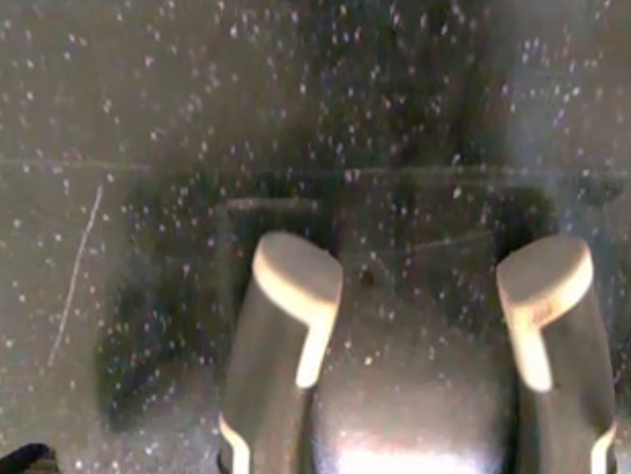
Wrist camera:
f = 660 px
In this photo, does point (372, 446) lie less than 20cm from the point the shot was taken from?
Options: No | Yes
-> Yes
